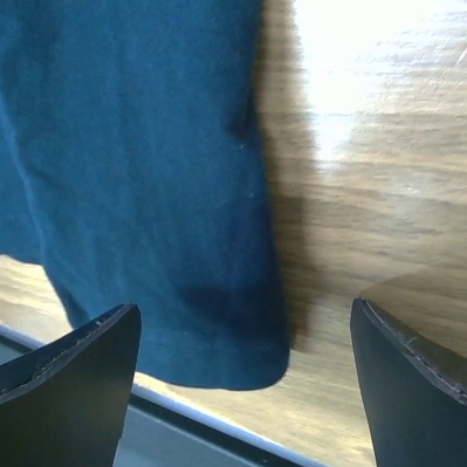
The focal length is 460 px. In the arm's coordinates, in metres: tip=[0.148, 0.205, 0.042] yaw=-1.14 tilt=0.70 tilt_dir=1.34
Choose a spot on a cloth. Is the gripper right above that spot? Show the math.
Cloth: pixel (69, 116)
Where the gripper would land: (264, 297)
Offset right in the picture ≈ -0.080 m
Offset up in the picture ≈ 0.054 m
Picture right, in the arm's axes = (cos(yaw), sin(yaw)) = (cos(-1.14), sin(-1.14)) = (0.418, -0.909)
Picture up, in the arm's axes = (-sin(yaw), cos(yaw)) = (0.909, 0.418)
Move = offset right × picture right + offset up × picture up = -0.080 × (0.418, -0.909) + 0.054 × (0.909, 0.418) = (0.016, 0.095) m
Target = tip + move = (0.148, 0.205) + (0.016, 0.095) = (0.164, 0.300) m
Distance to move = √(0.016² + 0.095²) = 0.096 m
Lined up (within 0.02 m)? 0.096 ≥ 0.02, so no
